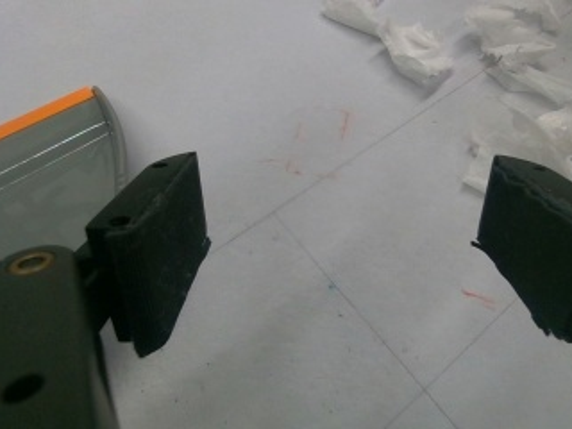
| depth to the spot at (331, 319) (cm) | 14.9 |
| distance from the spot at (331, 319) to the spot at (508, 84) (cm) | 15.6 |
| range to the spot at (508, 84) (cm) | 19.6 |
